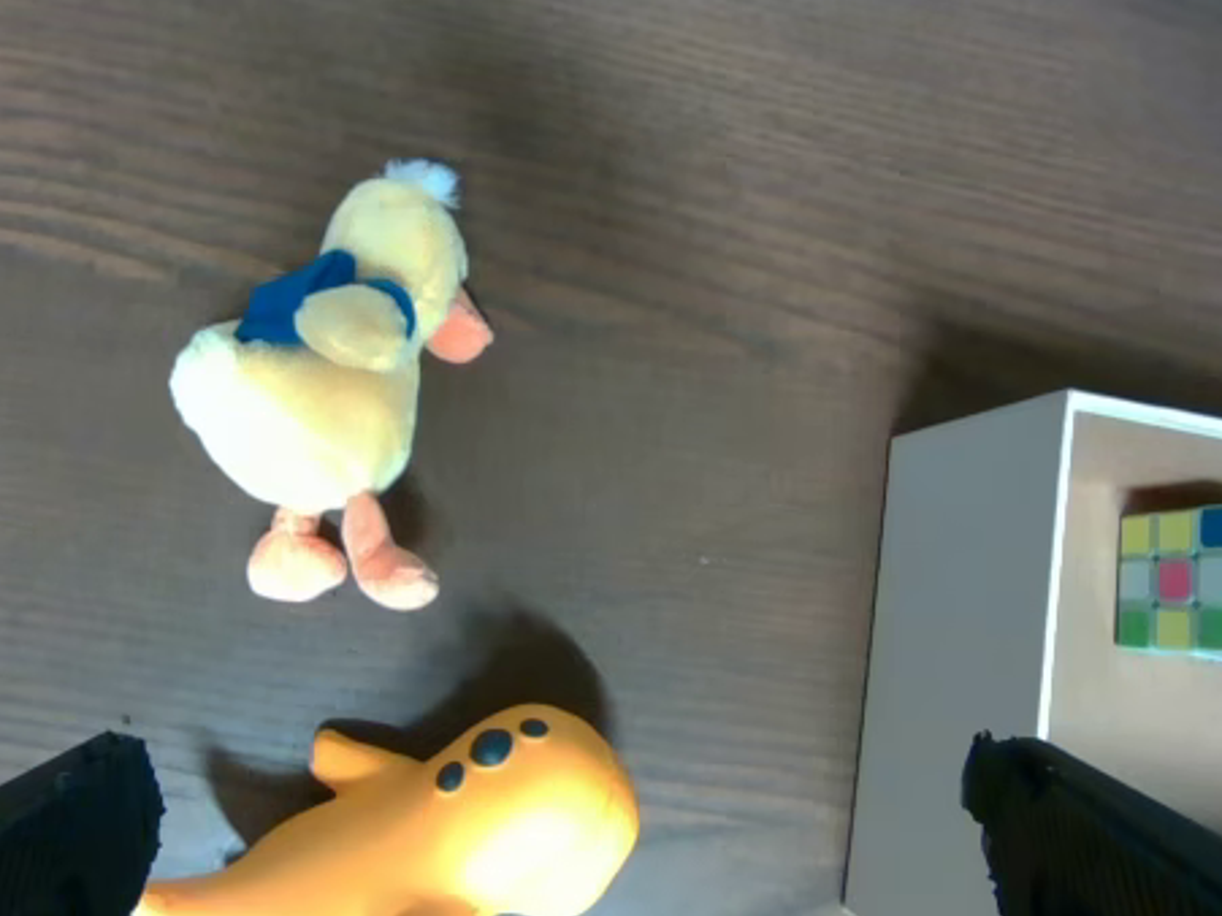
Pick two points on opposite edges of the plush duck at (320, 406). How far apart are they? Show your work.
True size ≈ 14.3 cm
Edge pixels: (279, 597), (370, 178)
Apparent size = √((370 - 279)² + (597 - 178)²) = 429 px
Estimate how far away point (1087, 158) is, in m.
0.394
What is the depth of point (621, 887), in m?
0.323
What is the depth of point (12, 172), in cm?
31.4
